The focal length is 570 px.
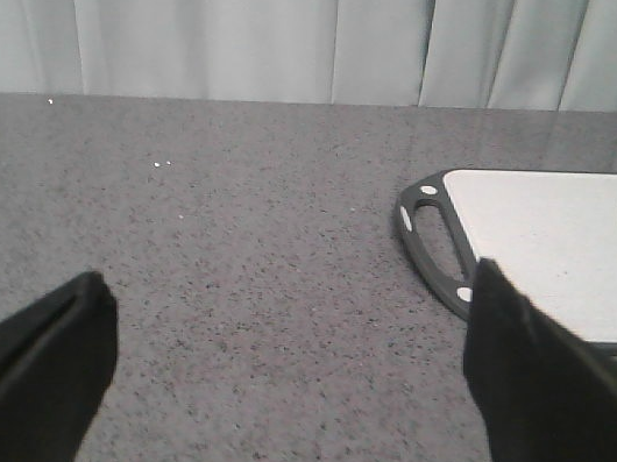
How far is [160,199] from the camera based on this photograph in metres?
0.522

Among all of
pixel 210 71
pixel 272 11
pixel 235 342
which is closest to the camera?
pixel 235 342

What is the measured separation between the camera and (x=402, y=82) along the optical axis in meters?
0.720

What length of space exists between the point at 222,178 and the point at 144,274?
6.09 inches

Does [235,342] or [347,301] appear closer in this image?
[235,342]

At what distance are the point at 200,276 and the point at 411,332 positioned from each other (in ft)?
0.528

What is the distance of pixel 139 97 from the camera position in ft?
2.357

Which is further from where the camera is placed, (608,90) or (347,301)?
(608,90)

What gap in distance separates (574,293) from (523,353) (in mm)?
376

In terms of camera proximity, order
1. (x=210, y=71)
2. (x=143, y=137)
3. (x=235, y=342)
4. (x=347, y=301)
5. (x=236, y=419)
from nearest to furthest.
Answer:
(x=236, y=419) → (x=235, y=342) → (x=347, y=301) → (x=143, y=137) → (x=210, y=71)

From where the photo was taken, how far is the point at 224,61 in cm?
70.3

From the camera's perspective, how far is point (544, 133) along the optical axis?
2.247 feet

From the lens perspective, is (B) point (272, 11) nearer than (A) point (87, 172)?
No

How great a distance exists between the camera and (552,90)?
74.5 cm

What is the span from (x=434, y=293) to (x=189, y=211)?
224 mm

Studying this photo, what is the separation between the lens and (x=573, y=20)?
69.6 centimetres

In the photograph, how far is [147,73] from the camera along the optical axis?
706 millimetres

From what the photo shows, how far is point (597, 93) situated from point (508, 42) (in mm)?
149

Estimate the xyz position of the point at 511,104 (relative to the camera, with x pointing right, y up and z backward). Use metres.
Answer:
(0.268, 0.168, -0.748)

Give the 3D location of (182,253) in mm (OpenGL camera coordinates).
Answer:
(-101, -17, -458)

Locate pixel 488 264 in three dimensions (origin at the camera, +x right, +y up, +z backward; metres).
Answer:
(0.035, -0.006, -0.112)

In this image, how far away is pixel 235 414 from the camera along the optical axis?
0.338m

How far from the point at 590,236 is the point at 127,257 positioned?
1.267 ft
